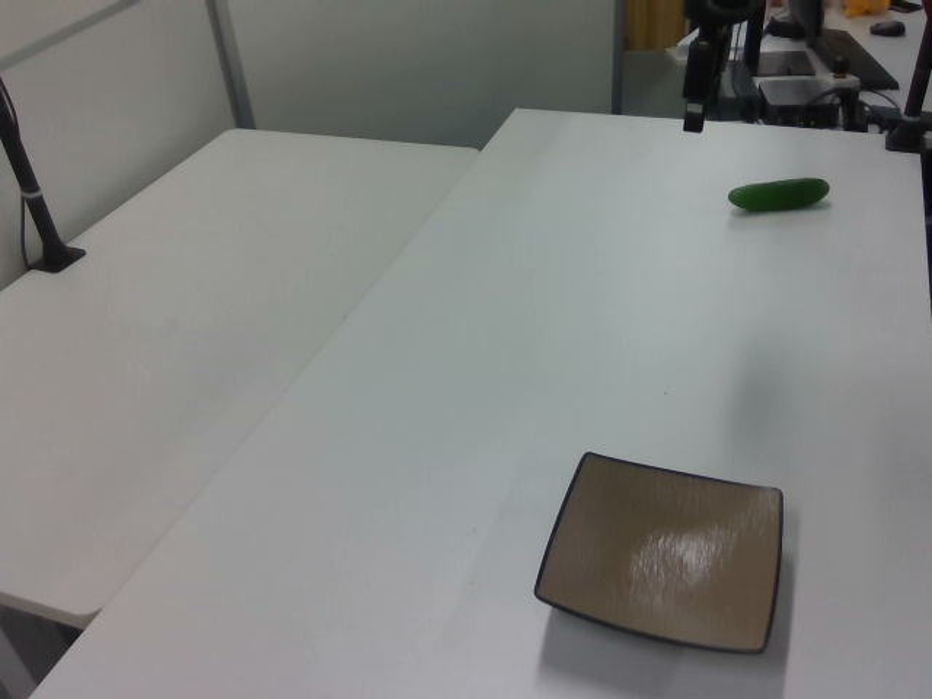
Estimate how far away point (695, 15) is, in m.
0.959
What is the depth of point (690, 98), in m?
0.972
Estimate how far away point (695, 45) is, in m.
0.945
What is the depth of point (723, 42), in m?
0.979
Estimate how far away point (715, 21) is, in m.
0.950
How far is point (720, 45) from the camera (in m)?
0.979
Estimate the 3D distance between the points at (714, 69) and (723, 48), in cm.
2.4
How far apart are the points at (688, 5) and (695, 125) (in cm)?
12.9
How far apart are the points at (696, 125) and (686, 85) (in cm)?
5.5
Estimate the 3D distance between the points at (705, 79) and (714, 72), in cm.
3.3
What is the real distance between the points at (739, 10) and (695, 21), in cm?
4.6
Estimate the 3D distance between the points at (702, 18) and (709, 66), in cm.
5.5
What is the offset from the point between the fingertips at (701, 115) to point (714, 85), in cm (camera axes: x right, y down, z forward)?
2.0, -4.1, 1.7
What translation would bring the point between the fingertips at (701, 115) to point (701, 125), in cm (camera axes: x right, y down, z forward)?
-1.2, 2.3, -4.3
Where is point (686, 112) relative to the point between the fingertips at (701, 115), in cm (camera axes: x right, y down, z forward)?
-2.8, 0.9, -4.5
